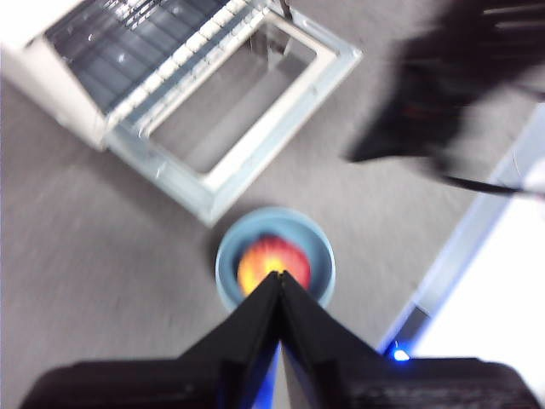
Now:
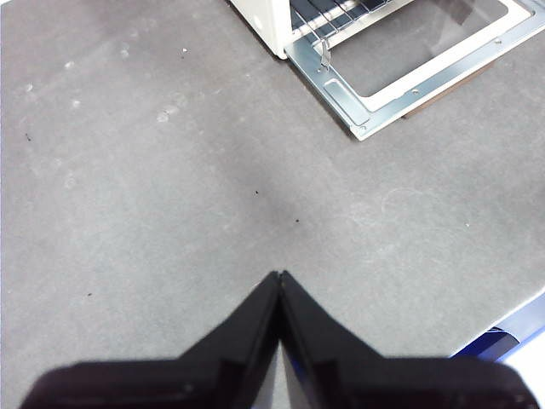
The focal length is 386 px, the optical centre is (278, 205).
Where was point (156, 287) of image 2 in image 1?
out of view
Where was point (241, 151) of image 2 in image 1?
[88, 260]
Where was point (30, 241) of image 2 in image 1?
out of view
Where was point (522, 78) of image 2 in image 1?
[345, 114]
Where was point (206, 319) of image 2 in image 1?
out of view
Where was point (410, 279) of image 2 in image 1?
hidden
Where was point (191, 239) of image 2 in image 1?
hidden
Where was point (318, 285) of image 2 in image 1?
hidden
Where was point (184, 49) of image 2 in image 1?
out of view
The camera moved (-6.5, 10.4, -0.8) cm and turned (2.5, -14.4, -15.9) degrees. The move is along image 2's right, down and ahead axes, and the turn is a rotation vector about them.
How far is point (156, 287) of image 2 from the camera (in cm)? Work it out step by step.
Match in image 1: out of view, so can't triangulate
Estimated depth ~ 42.8 cm
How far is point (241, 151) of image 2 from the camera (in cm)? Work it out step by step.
Match in image 1: (88, 260)
Lens distortion: small
Corrected for the turn = (88, 260) rotated by (-2.5, 14.4, 15.9) degrees = (187, 234)
Disparity in y = 234 - 151 = 83 px
Pixels from centre = 234 - 205 = 29 px
Depth = (focal length * move down - pixels from centre * move ahead) / disparity = (386 * 10.4 - 29 * (-0.8)) / 83 = (4014.4 - (-23.2)) / 83 = 4037.6 / 83 = 48.6 cm
